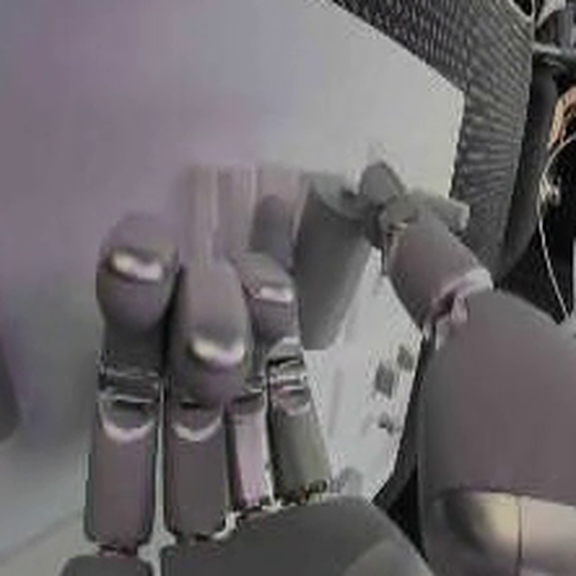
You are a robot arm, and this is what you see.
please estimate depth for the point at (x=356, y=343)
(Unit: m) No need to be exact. 0.24 metres
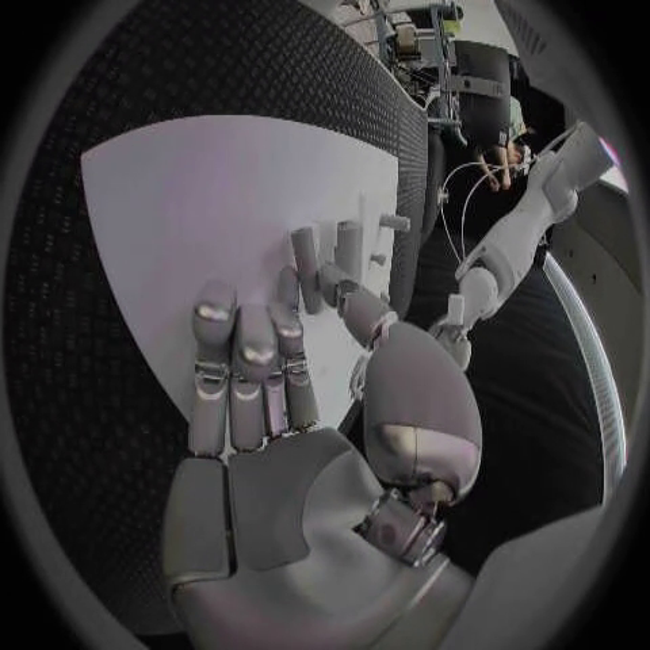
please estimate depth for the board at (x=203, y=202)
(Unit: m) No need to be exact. 0.07 metres
